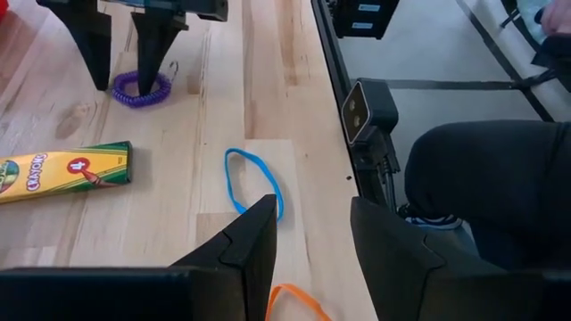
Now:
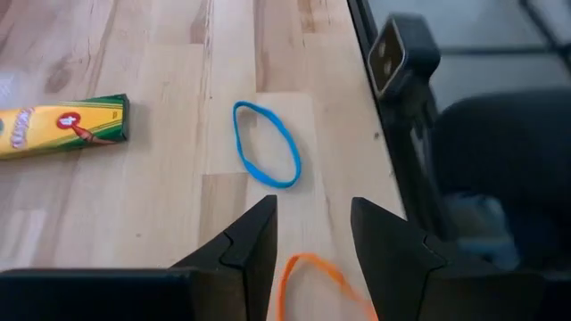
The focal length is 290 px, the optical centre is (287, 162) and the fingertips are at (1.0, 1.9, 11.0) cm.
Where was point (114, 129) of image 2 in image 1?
[119, 174]
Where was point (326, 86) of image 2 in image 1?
[307, 132]
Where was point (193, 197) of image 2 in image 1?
[188, 234]
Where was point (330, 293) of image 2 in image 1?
[309, 319]
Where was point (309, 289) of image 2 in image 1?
[291, 315]
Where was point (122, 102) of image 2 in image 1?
[127, 148]
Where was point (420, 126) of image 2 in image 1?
[384, 172]
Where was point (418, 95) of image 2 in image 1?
[382, 146]
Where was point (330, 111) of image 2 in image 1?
[310, 156]
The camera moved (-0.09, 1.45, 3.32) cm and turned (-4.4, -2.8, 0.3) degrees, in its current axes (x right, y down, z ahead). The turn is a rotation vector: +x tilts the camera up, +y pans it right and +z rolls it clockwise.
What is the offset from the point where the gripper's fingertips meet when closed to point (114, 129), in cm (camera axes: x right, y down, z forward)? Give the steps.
Match in image 1: (119, 174)
Lens distortion: small
Without the rotation = (119, 174) rotated by (4.4, 2.8, -0.3) degrees = (137, 153)
Disparity in y = 153 − 129 = 24 px
Pixels from centre = 153 − 162 = -9 px
Depth = (focal length × move down − pixels from centre × move ahead) ÷ disparity = (290 × 1.45 − (-9) × 3.32) ÷ 24 = (420.5 − (-29.88)) ÷ 24 = 450.38 ÷ 24 = 18.8 cm
Right of the camera = (x − centre x) × depth ÷ focal length = (114 − 287) × 18.8 ÷ 290 = -11.2 cm
Down from the camera = (y − centre y) × depth ÷ focal length = (129 − 162) × 18.8 ÷ 290 = -2.1 cm
Offset = (right, down, depth) − fingertips = (-11.2, -2.1, 18.8) − (1.0, 1.9, 11.0) = (-12.2, -4.0, 7.8) cm
Is that point where the fingertips would close? no
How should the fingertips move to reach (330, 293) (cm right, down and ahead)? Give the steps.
Match in image 1: (309, 319)
Lens distortion: small
Without the rotation = (309, 319) rotated by (4.4, 2.8, -0.3) degrees = (323, 292)
Disparity in x = 323 − 330 = -7 px, too small to triangulate
Depth ≈ 16.7 cm
Right of the camera = (x − centre x) × depth ÷ focal length = (330 − 287) × 16.7 ÷ 290 = 2.5 cm
Down from the camera = (y − centre y) × depth ÷ focal length = (293 − 162) × 16.7 ÷ 290 = 7.5 cm
Offset = (right, down, depth) − fingertips = (2.5, 7.5, 16.7) − (1.0, 1.9, 11.0) = (1.5, 5.6, 5.7) cm
Is that point where the fingertips would close? no
